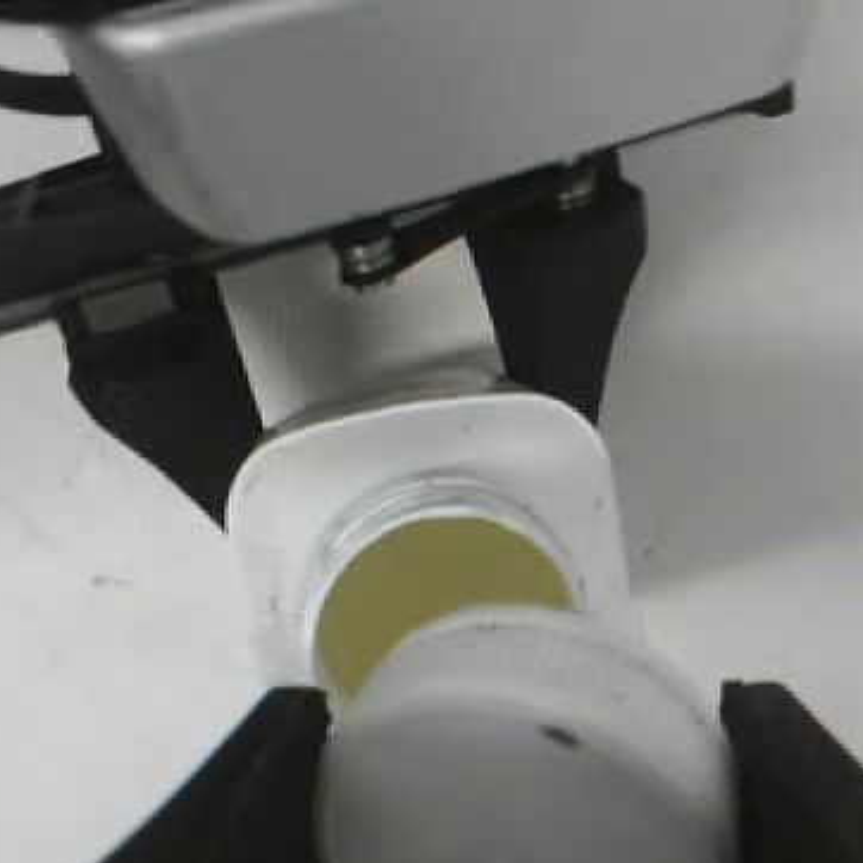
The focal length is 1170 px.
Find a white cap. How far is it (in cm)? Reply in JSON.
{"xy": [525, 809], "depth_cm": 10.2}
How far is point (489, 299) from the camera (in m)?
0.211
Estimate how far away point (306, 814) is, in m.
0.105
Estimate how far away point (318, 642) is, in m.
0.140
